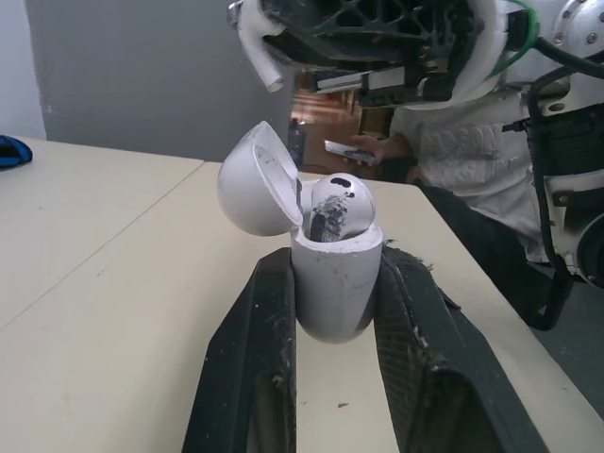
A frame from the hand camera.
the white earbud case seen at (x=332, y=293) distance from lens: 7.8 cm.
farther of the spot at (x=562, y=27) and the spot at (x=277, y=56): The spot at (x=562, y=27).
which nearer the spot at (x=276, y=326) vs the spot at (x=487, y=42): The spot at (x=276, y=326).
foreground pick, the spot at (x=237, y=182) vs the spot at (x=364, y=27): The spot at (x=237, y=182).
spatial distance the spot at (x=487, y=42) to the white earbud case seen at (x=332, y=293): 12.1 cm.
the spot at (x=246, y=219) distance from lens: 8.1 cm.
